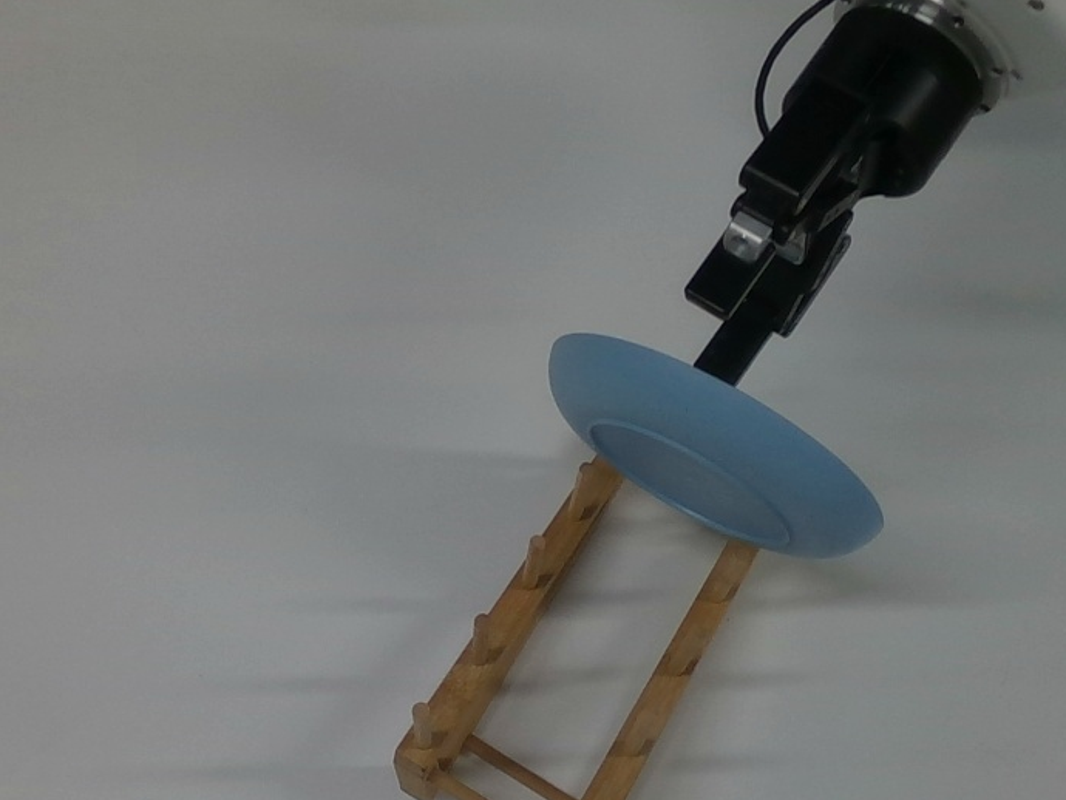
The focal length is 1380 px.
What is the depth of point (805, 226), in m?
0.575
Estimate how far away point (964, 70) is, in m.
0.612
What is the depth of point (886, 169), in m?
0.614
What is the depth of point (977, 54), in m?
0.609
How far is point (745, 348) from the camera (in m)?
0.645
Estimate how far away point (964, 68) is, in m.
0.612
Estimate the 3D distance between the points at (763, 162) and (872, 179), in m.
0.104
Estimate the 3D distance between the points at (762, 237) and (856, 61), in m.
0.104
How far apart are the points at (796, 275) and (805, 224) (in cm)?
6.6
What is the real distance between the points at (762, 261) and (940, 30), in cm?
14.4
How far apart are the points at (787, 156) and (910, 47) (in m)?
0.070
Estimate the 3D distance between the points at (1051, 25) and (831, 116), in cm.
10.1
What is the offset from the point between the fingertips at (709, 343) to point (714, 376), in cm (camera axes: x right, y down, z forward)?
0.8, 1.3, 4.1
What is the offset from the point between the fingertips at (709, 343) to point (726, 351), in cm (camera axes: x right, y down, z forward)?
1.4, 0.2, 4.4
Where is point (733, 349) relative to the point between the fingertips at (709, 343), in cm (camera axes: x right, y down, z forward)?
1.7, 0.1, 4.3
